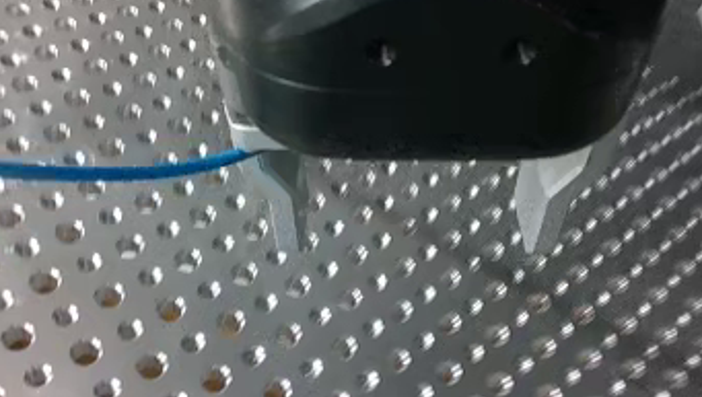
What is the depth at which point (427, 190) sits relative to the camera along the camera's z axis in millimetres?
278

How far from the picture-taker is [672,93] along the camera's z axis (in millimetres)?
386

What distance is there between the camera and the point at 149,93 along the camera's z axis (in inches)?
10.47

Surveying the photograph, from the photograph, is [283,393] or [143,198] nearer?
[283,393]

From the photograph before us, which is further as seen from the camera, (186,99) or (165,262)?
(186,99)

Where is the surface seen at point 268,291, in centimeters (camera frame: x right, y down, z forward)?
(-3.0, 3.3, 22.5)

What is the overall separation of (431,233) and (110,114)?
0.458 feet

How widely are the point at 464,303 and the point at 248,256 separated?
86 mm

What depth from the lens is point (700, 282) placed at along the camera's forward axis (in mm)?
291

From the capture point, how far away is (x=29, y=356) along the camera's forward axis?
19.1 cm

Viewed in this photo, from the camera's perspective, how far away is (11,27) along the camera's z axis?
267 millimetres

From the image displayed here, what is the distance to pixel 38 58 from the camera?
0.856ft

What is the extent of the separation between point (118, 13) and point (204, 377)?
17.8cm

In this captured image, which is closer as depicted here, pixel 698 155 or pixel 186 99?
pixel 186 99

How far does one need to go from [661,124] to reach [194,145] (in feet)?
0.875

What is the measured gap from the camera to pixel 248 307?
0.219 metres

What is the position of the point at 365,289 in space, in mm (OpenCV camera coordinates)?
(5, 34, 238)
